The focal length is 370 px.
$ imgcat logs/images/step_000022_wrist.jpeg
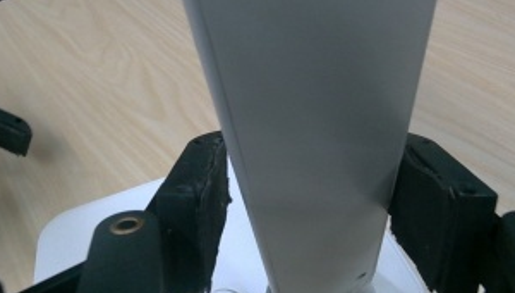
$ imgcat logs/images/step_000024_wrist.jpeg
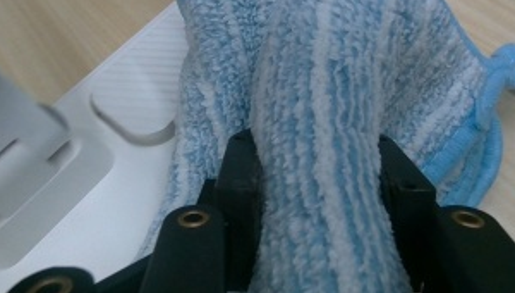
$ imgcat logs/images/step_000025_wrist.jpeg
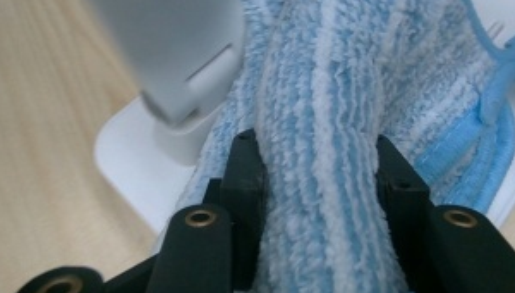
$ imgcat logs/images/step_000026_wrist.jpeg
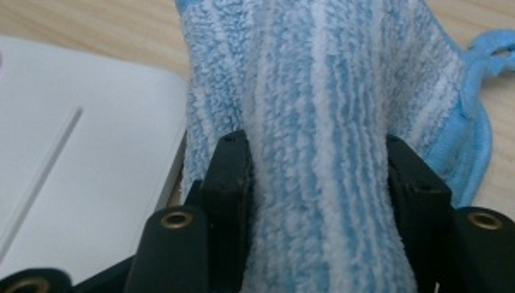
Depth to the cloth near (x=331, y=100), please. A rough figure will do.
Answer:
8 cm
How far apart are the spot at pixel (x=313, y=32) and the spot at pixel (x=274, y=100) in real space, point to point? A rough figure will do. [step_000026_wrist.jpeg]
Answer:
2 cm
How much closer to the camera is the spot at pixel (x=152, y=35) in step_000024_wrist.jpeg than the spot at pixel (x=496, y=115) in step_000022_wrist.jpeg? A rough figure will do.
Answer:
6 cm
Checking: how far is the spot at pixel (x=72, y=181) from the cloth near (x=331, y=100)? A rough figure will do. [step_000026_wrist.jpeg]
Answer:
10 cm
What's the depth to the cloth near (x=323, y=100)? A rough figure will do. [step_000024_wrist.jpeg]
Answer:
8 cm
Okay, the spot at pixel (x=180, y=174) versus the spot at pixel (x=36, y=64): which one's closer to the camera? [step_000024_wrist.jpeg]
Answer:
the spot at pixel (x=180, y=174)
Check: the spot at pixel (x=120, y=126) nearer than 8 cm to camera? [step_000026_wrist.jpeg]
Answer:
no
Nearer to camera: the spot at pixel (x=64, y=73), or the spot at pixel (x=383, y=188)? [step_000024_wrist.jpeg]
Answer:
the spot at pixel (x=383, y=188)
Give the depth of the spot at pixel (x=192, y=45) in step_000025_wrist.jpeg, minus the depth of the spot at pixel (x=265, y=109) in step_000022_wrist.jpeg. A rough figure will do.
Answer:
4 cm
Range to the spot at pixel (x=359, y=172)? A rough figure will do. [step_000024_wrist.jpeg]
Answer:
7 cm
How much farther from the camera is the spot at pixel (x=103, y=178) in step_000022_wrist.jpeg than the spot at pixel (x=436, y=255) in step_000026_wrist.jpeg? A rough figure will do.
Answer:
17 cm
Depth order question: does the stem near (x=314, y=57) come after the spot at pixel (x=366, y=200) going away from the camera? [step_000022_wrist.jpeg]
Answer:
no
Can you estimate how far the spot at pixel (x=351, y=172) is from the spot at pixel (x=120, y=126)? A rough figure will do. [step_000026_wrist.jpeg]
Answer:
10 cm
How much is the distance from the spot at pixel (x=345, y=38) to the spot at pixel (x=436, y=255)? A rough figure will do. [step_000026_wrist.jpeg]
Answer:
5 cm
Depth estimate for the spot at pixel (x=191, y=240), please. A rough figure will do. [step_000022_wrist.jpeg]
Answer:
7 cm
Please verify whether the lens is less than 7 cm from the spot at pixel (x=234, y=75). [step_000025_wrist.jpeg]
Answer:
no
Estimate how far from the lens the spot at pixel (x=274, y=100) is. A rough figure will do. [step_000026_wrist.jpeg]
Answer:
8 cm
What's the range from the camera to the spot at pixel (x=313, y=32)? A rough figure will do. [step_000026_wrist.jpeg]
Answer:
8 cm
